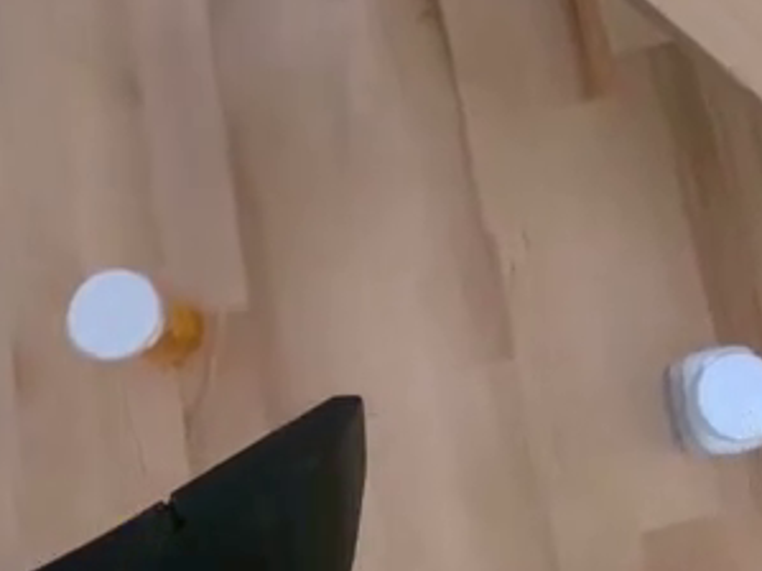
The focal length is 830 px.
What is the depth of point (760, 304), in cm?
45.7
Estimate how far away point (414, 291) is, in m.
0.46
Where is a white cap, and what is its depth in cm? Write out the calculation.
Pixel: (115, 307)
Edge pixels: (67, 316), (164, 316)
Apparent size = 164 − 67 = 97 px
Real size ≈ 4.7 cm
Distance from the camera = focal length × real size ÷ apparent size = 830 × 4.7 ÷ 97 = 40.2 cm
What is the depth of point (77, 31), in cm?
49.9
